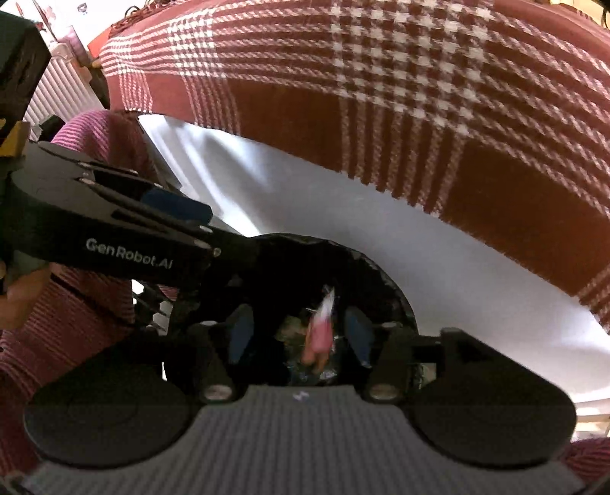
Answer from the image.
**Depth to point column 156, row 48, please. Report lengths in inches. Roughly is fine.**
It's about 10 inches away.

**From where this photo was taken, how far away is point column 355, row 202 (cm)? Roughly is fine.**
About 34 centimeters.

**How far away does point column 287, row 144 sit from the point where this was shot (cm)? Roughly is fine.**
Somewhere near 24 centimeters.

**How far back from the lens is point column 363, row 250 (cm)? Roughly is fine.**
It's roughly 42 centimeters from the lens.

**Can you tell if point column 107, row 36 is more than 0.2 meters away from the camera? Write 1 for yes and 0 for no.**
1

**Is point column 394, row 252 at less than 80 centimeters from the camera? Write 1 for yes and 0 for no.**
1

